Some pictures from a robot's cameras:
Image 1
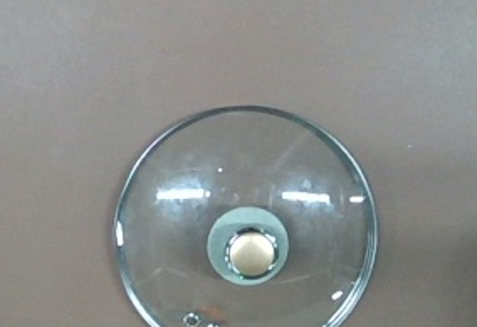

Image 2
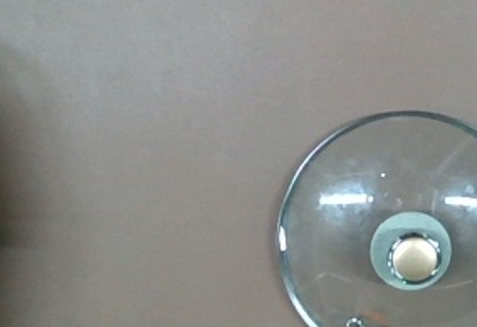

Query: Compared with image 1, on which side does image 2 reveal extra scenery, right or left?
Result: left
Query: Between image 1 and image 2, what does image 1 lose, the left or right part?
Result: left
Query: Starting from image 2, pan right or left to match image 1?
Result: right
